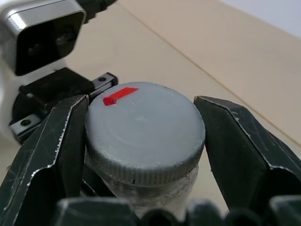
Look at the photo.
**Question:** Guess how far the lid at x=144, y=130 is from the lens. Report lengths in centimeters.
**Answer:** About 8.5 cm.

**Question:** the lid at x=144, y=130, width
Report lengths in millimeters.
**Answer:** Looks like 43 mm.

